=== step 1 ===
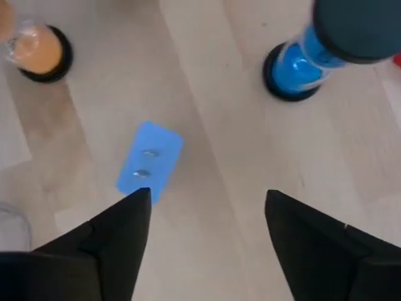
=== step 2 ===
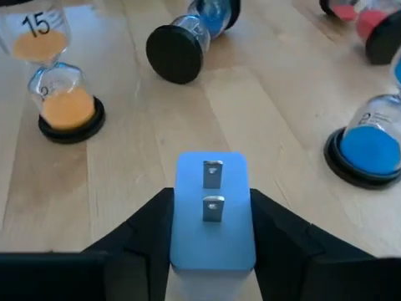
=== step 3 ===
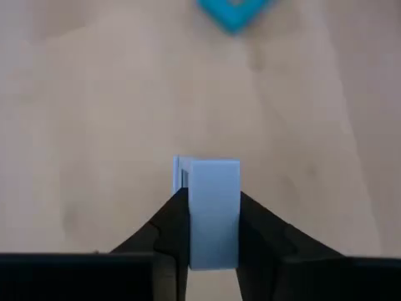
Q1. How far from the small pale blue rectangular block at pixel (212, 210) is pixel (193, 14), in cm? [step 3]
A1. 14

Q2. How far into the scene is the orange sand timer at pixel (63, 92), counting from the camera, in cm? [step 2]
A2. 16

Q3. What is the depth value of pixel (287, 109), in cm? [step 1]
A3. 22

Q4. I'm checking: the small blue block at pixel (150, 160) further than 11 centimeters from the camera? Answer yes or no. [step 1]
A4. yes

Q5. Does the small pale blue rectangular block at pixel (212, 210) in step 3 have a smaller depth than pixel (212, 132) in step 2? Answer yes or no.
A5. yes

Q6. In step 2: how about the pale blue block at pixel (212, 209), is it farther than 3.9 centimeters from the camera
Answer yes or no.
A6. yes

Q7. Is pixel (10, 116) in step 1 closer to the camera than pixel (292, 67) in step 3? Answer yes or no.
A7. no

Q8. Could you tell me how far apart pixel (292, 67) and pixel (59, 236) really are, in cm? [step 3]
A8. 19

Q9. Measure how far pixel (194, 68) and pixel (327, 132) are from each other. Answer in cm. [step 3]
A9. 9

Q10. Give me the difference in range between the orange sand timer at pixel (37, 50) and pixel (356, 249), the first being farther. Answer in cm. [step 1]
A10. 12

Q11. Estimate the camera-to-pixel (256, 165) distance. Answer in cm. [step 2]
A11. 18

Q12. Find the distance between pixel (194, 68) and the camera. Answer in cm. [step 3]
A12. 17

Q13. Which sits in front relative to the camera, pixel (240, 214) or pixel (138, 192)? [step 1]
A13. pixel (138, 192)

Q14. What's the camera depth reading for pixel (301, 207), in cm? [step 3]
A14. 16

